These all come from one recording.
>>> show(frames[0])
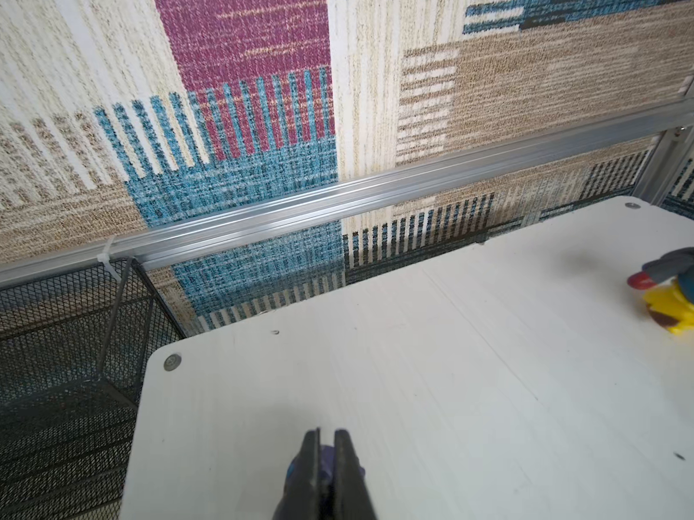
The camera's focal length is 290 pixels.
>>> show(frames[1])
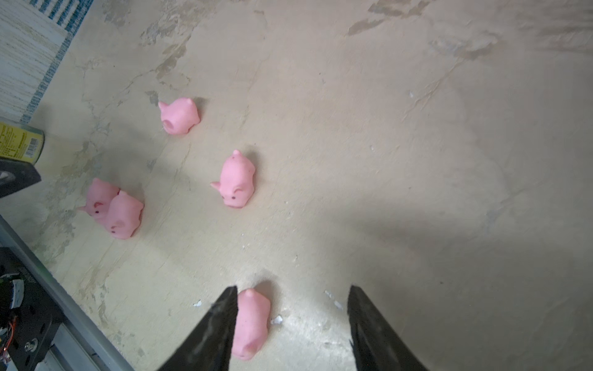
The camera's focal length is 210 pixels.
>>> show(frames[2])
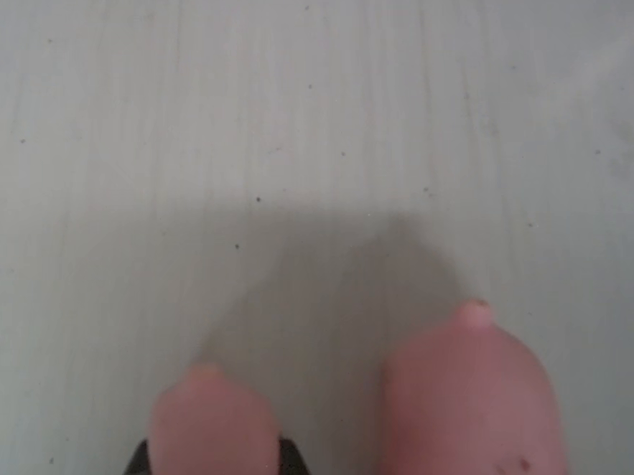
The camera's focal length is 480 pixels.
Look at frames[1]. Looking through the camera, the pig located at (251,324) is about 6 in away.
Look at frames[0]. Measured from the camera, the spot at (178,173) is 11 in away.
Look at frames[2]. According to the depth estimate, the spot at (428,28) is 6 in from the camera.
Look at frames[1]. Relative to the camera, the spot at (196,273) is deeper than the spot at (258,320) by 2 in.
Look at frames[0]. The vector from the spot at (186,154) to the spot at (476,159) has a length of 13 in.
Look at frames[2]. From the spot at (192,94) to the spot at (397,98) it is 2 in.
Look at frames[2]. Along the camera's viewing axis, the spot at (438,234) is 5 in out.
